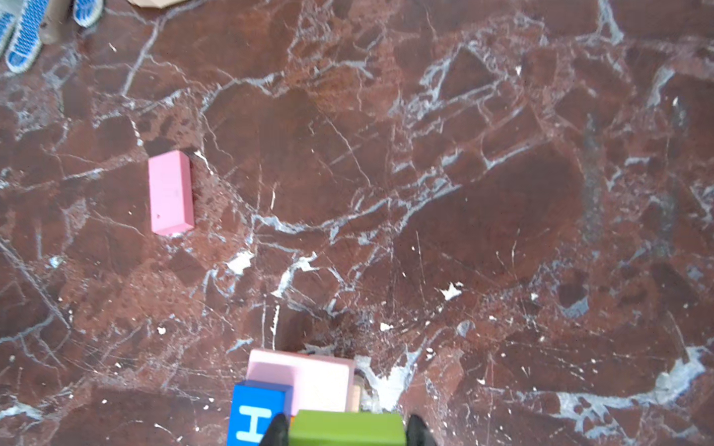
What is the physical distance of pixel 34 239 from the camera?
0.965 ft

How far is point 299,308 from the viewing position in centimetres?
24.6

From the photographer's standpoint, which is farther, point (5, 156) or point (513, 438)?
point (5, 156)

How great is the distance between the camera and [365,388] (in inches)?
8.90

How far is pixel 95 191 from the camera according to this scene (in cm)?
29.7

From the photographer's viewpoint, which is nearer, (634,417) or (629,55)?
(634,417)

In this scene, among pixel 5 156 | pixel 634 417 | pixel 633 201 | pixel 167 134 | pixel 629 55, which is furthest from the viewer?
pixel 5 156

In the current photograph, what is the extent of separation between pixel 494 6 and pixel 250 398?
0.320 meters

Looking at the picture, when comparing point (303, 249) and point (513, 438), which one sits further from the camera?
point (303, 249)

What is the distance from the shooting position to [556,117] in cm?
25.5

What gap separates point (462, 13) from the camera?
28.7cm

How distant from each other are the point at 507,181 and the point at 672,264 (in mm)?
108

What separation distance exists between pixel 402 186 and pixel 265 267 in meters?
0.119

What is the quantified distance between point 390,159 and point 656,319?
0.193m

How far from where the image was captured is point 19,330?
274 millimetres

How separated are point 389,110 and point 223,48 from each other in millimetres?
169

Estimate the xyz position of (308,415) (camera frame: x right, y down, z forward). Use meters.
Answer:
(-0.013, 0.047, 0.087)

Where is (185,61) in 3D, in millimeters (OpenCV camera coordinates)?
(-162, -142, 318)

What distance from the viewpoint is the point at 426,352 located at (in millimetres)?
227

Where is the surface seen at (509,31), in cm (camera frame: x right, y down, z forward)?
(11.9, -14.0, 27.7)

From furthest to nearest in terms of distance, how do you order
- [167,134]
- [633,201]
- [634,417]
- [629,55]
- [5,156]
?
[5,156] → [167,134] → [629,55] → [633,201] → [634,417]

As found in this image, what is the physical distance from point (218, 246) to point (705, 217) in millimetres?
334

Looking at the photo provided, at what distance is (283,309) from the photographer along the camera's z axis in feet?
0.811
